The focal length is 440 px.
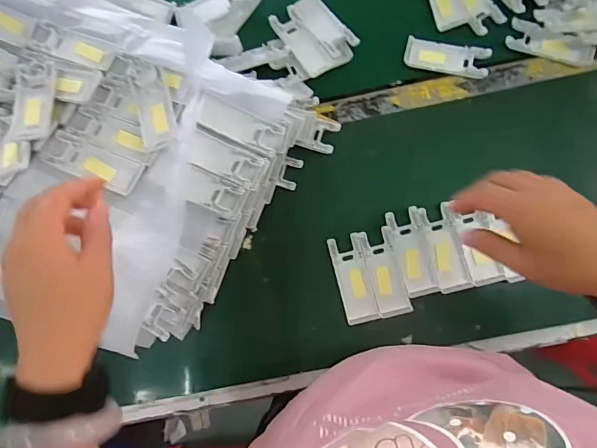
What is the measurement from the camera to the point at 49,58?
0.513m

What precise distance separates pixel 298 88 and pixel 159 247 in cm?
28.2

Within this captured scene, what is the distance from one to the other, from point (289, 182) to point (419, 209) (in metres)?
0.165

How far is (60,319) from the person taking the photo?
277 mm

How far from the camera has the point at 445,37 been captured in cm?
58.8

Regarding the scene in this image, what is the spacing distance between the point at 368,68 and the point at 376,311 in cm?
32.0

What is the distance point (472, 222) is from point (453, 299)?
0.097 meters

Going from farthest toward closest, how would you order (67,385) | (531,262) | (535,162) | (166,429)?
(166,429) → (535,162) → (531,262) → (67,385)

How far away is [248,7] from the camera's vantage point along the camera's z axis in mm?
608

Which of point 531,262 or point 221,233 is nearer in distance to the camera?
point 531,262

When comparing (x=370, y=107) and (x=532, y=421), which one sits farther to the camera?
(x=370, y=107)

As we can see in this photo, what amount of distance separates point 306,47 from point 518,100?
11.24 inches

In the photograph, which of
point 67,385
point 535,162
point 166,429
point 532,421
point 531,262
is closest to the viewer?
point 532,421

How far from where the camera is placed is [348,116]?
1.890 ft

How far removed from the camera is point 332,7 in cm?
60.0

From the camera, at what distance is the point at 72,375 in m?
0.272

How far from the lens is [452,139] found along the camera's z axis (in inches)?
22.22

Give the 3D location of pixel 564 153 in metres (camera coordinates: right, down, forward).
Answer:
(0.336, -0.089, 0.553)

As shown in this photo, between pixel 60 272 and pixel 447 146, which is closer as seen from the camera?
pixel 60 272

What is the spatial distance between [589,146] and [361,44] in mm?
319

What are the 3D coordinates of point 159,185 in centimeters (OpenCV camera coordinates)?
(-14.9, -4.1, 46.7)

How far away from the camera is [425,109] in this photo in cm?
57.5

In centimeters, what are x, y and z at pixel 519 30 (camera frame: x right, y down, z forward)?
(29.5, -25.9, 58.4)
